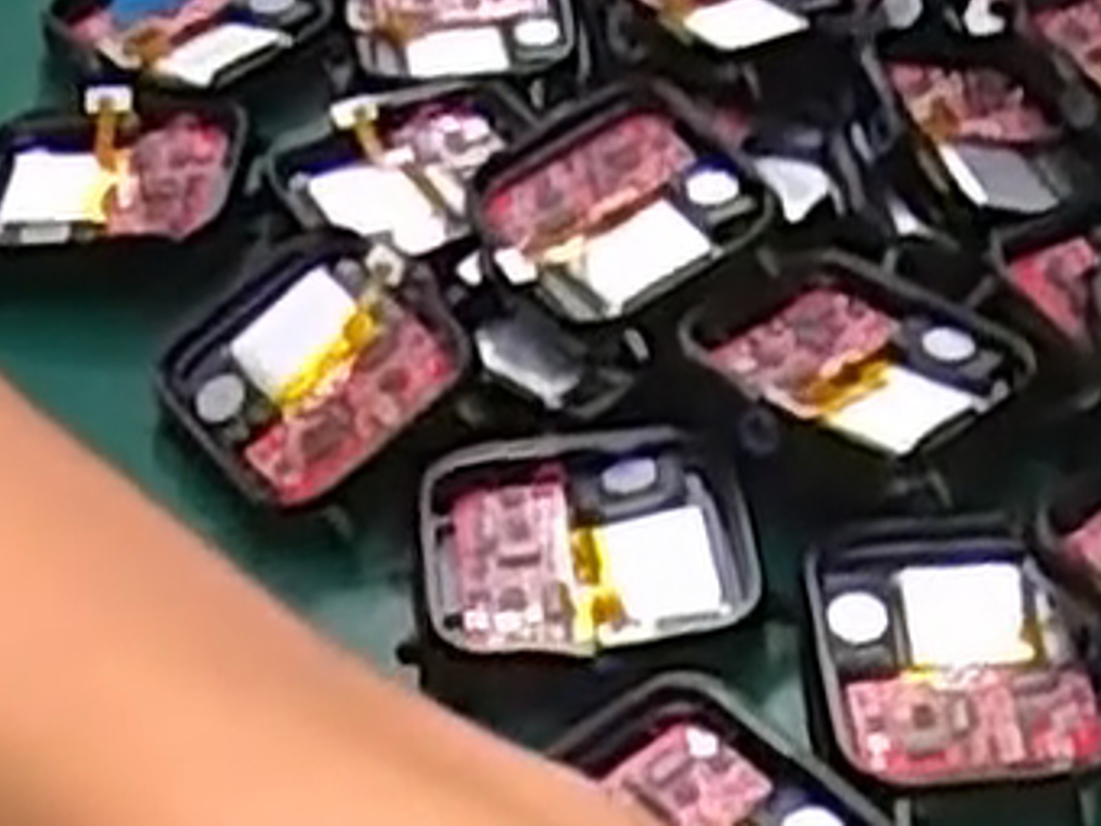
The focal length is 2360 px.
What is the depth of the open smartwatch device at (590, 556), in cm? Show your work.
Edges: (417, 565), (756, 536)
Physical size ≈ 4.4 cm
Apparent size = sqrt((756 - 417)^2 + (565 - 536)^2) = 340 px
Distance = focal length * physical size / apparent size = 2360 * 4.4 / 340 = 30.5 cm
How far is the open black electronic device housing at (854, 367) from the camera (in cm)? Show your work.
Edges: (680, 330), (1031, 370)
Physical size ≈ 4.8 cm
Apparent size = sqrt((1031 - 680)^2 + (370 - 330)^2) = 353 px
Distance = focal length * physical size / apparent size = 2360 * 4.8 / 353 = 32.1 cm
